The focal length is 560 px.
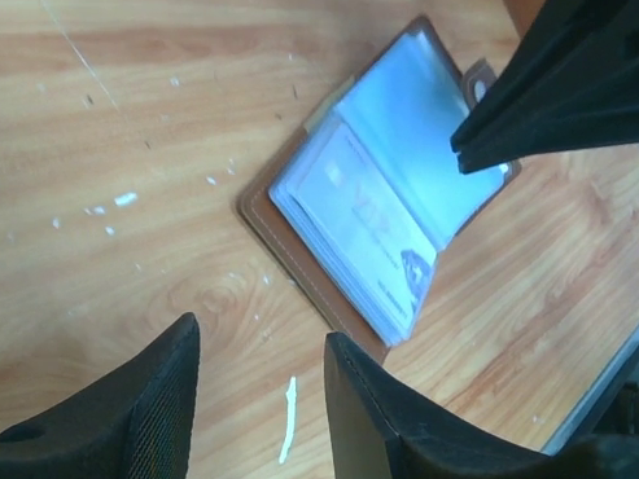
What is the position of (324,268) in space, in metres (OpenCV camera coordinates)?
(0.002, 0.013, 0.240)

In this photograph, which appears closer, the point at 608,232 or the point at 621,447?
the point at 621,447

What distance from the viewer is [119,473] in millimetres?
66

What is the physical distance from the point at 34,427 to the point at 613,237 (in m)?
0.527

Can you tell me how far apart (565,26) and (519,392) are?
8.75 inches

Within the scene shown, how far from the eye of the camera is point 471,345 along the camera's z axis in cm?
32.2

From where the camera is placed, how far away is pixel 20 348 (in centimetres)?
15.6

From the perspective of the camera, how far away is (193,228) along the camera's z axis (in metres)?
0.208

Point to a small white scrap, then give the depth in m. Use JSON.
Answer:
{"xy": [290, 418], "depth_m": 0.221}

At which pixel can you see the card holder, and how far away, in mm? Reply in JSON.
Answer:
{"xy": [381, 205], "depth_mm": 267}

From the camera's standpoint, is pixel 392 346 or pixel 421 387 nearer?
pixel 392 346

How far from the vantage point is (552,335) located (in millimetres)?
394

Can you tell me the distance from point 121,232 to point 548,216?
336mm

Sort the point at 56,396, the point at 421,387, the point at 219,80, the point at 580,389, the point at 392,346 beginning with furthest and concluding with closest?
the point at 580,389 → the point at 421,387 → the point at 392,346 → the point at 219,80 → the point at 56,396

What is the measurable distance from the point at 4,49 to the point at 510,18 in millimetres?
383

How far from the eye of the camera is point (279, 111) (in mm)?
253

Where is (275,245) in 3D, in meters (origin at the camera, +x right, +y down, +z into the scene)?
(-0.019, 0.003, 0.229)

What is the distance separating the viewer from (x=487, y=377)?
327mm

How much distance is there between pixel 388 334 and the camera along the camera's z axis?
25.6 centimetres
